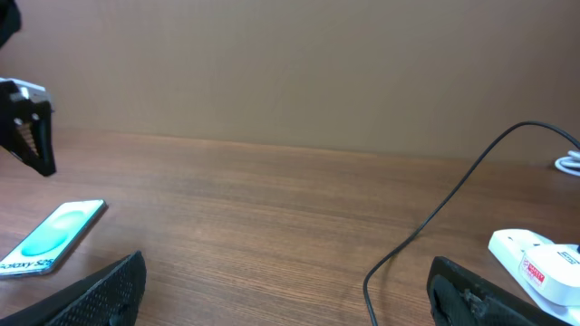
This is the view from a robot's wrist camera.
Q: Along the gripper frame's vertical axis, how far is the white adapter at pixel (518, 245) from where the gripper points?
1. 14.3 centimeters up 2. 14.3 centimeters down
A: 2
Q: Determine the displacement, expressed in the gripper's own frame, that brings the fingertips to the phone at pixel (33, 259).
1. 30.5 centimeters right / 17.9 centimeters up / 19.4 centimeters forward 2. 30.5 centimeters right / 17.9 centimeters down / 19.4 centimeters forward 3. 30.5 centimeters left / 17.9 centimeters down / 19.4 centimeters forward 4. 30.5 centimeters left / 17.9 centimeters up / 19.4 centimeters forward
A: 3
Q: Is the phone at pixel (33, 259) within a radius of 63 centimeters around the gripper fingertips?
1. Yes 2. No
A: 1
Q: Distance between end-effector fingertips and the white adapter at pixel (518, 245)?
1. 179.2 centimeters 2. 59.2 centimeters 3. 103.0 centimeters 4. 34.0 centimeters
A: 4
